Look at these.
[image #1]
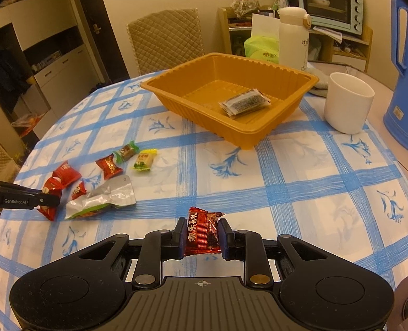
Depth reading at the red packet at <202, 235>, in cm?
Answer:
12.9
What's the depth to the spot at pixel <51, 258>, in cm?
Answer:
19.7
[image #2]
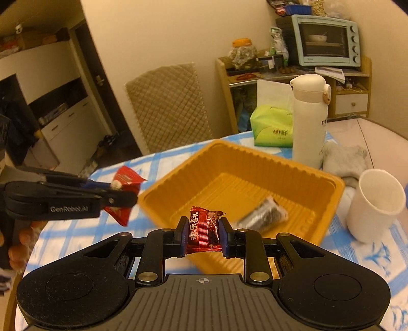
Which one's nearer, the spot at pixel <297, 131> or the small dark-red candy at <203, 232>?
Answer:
small dark-red candy at <203, 232>
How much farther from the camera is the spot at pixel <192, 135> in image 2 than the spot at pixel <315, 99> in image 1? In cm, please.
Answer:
79.2
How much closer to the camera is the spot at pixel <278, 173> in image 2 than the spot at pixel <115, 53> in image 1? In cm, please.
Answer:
223.0
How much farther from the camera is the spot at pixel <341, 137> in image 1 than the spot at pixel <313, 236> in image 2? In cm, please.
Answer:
8.2
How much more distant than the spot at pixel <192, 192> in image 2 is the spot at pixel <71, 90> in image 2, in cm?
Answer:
183.7
